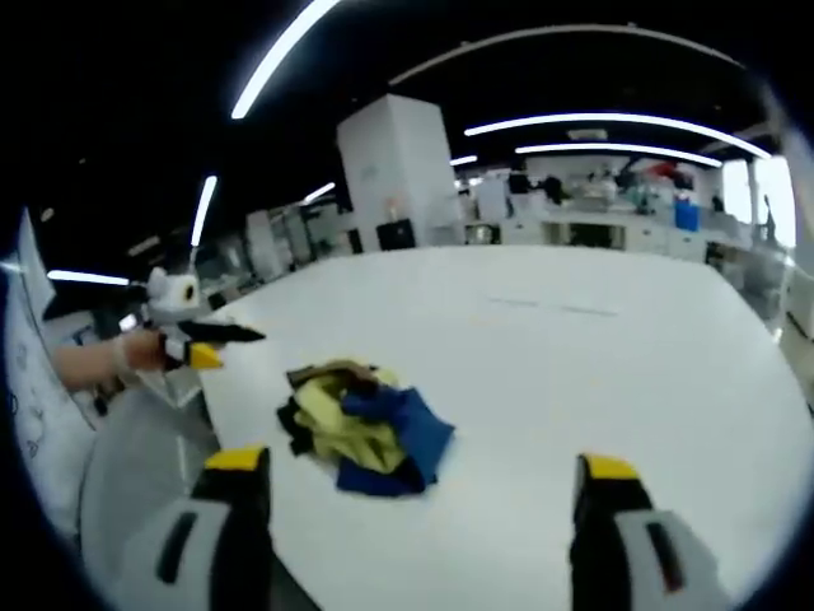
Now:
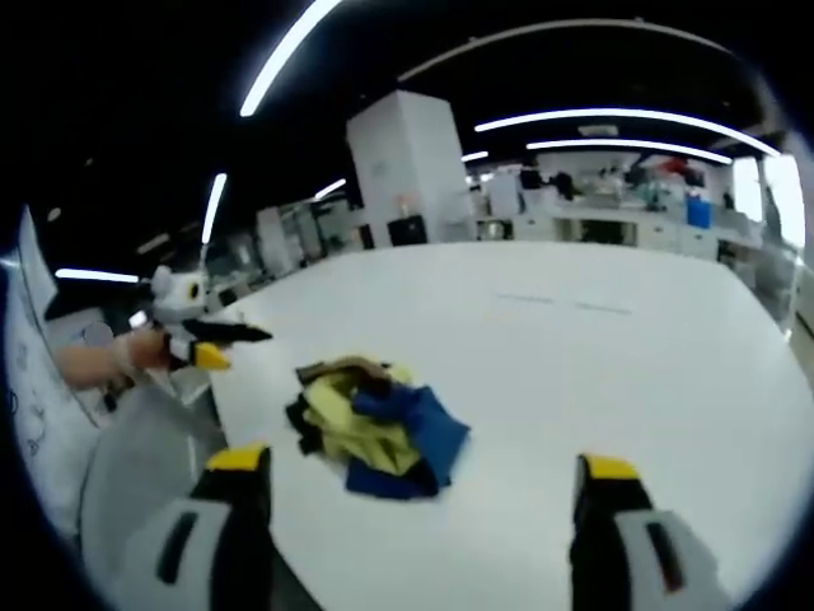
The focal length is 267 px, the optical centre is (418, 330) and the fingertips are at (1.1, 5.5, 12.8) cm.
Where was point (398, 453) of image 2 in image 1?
[386, 452]
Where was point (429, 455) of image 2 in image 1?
[415, 453]
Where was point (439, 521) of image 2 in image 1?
[427, 519]
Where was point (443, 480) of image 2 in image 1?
[429, 478]
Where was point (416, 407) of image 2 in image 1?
[402, 408]
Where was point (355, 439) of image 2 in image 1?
[345, 440]
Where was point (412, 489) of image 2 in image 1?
[400, 486]
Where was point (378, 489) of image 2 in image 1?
[368, 487]
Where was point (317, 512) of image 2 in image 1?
[309, 510]
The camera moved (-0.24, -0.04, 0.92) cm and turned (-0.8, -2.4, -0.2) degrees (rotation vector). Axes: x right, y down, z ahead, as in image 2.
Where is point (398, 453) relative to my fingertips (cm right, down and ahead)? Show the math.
Match in image 1: (386, 452)
Lens distortion: small
Corrected for the turn = (386, 452) rotated by (0.8, 2.4, 0.2) degrees = (397, 447)
Disparity in y = 447 - 453 = -6 px, too small to triangulate
Estimated depth ~ 21.8 cm
Right of the camera ~ -1.8 cm
Down from the camera ~ 10.8 cm
From the fingertips = (right, down, depth) - fingertips = (-1.8, 10.8, 21.8) - (1.1, 5.5, 12.8) = (-2.9, 5.3, 9.0) cm
Would the fingertips close on that exact spot? no
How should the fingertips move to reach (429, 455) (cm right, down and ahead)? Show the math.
Match in image 1: (415, 453)
Lens distortion: small
Corrected for the turn = (415, 453) rotated by (0.8, 2.4, 0.2) degrees = (426, 449)
Disparity in y = 449 - 455 = -6 px, too small to triangulate
Estimated depth ~ 20.2 cm
Right of the camera ~ 0.9 cm
Down from the camera ~ 10.2 cm
From the fingertips = (right, down, depth) - fingertips = (0.9, 10.2, 20.2) - (1.1, 5.5, 12.8) = (-0.2, 4.7, 7.4) cm
Would the fingertips close on that exact spot? no
